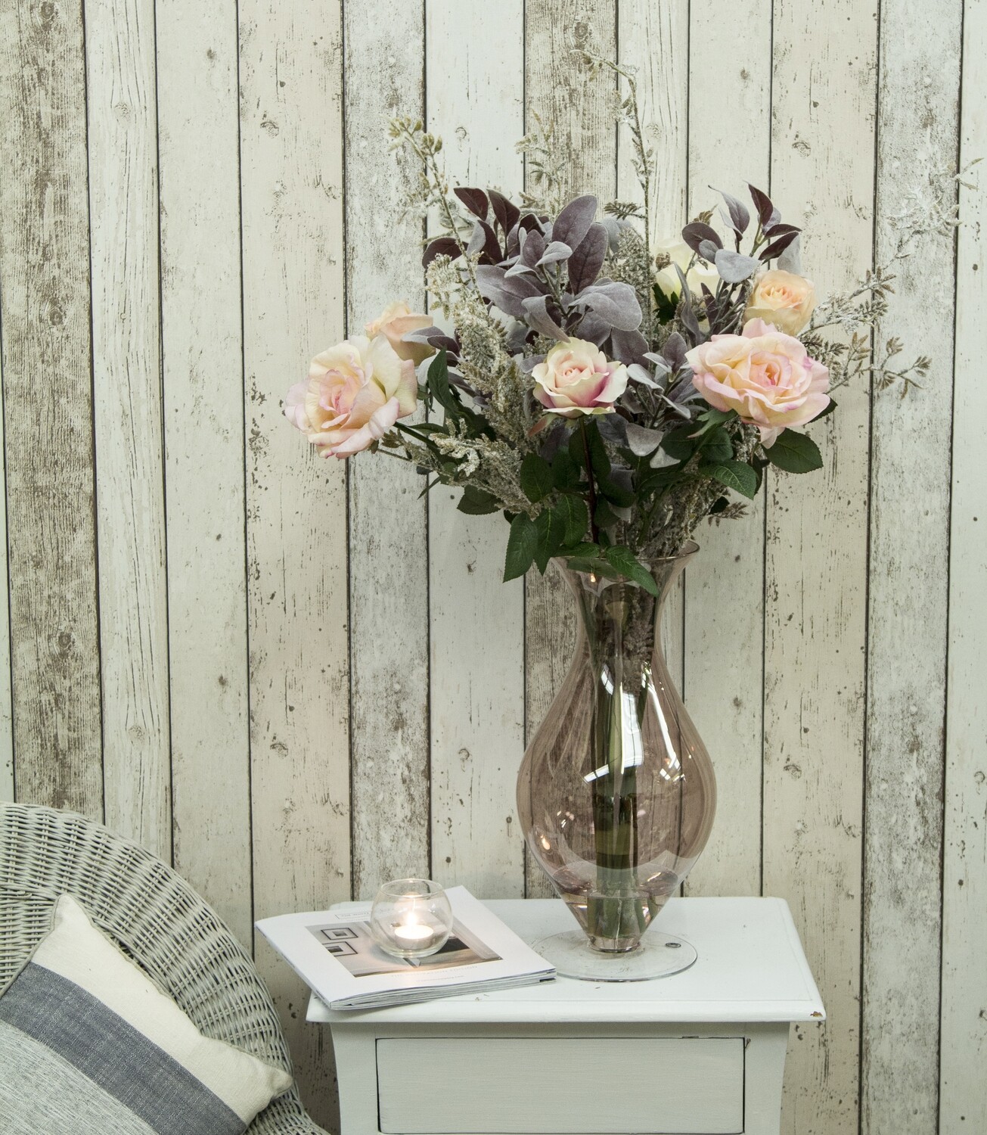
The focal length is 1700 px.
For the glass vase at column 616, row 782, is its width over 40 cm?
nope
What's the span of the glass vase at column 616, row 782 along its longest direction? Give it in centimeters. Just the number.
34.9
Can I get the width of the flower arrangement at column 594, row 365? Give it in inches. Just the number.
21.1
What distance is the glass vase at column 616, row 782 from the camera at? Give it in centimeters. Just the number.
148.2
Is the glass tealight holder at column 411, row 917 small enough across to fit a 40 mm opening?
nope
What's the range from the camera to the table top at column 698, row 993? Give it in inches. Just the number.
57.7
